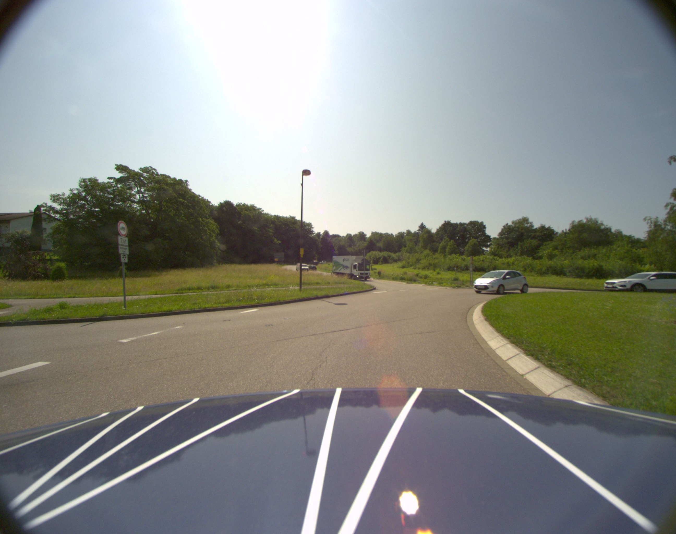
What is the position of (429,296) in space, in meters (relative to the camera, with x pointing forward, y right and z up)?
(14.64, 5.55, -1.63)

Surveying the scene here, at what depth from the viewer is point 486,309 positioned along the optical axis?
27.1ft

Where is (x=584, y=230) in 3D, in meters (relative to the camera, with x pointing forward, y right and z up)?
(77.80, 80.21, 12.82)

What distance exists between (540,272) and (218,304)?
149 ft

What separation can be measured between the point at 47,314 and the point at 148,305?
3.09 m

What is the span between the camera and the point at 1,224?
5517 cm

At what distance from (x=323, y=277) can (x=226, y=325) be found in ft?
73.5

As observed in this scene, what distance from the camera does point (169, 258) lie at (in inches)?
1843

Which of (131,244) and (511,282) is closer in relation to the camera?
(511,282)

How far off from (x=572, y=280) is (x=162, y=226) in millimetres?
66112

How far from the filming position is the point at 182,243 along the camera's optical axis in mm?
46024

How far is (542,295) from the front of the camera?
1221 centimetres

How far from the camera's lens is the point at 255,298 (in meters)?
11.6

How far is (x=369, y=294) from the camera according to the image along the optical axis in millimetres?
16308

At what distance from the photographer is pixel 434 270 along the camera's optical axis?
48.8 metres

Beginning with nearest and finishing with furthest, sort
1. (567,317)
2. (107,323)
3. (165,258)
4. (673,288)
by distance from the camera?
(567,317) → (107,323) → (673,288) → (165,258)

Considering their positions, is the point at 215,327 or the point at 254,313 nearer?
the point at 215,327

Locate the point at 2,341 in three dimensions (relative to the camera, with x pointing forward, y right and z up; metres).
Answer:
(5.81, -8.24, -1.77)

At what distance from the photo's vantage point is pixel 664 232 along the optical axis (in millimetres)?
28692

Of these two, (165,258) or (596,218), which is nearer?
(165,258)

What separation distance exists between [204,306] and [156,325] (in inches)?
92.3

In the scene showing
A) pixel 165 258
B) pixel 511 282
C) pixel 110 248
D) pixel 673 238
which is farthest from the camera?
pixel 165 258

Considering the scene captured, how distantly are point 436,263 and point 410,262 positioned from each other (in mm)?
9308
